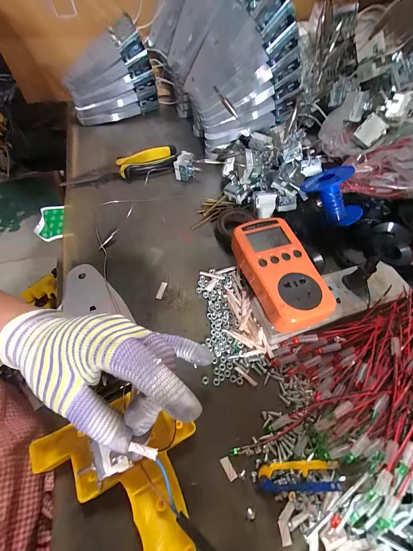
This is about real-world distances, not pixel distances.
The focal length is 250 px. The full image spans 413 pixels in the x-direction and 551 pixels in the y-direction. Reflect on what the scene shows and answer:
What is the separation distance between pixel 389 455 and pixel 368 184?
1.044 feet

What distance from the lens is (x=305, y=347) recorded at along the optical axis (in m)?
0.261

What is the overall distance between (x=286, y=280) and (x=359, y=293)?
3.92 inches

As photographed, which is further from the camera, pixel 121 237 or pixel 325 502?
pixel 121 237

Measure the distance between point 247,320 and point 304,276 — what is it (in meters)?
0.079

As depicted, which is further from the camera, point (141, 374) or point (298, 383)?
point (298, 383)

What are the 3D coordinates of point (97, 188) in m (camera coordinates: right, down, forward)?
(-0.175, -0.140, 0.402)

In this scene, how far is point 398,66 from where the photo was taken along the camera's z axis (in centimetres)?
33.3

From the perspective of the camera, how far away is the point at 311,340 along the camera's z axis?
26.0 cm

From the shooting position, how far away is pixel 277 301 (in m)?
0.237

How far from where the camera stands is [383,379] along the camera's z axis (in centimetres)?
23.2

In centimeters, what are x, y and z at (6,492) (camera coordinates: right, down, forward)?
(-15.3, 16.6, 19.1)

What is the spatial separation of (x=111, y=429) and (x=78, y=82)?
0.539 m

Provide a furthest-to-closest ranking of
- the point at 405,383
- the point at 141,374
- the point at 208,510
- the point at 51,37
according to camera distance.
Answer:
the point at 51,37
the point at 405,383
the point at 208,510
the point at 141,374

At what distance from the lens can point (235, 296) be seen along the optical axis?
30.0 centimetres

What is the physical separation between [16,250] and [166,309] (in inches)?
49.42

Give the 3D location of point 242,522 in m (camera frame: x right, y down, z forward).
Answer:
(0.029, 0.200, 0.203)

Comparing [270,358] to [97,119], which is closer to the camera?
[270,358]

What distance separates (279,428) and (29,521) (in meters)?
0.227

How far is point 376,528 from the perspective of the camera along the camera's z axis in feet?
0.653

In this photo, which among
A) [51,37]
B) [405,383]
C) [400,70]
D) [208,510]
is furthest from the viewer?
[51,37]

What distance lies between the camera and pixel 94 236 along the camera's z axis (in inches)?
13.45

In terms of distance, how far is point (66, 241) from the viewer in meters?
0.343
